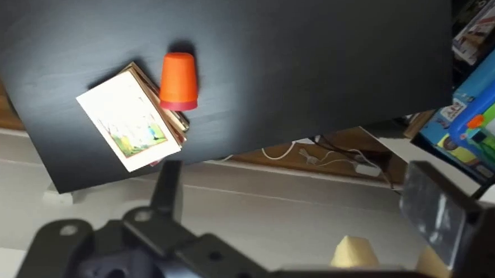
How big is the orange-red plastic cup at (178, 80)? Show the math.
True span ~ 11.0 cm
Edge pixels: (178, 52), (178, 111)
Apparent span = 111 - 52 = 59 px
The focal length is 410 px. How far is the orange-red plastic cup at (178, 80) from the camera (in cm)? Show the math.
Distance from the camera = focal length * true span / apparent span = 410 * 11.0 / 59 = 76.4 cm
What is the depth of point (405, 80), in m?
0.846
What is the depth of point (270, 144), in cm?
91.3
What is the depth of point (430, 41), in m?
0.810
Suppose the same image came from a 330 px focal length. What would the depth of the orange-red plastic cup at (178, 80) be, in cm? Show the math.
Distance from the camera = focal length * true span / apparent span = 330 * 11.0 / 59 = 61.5 cm
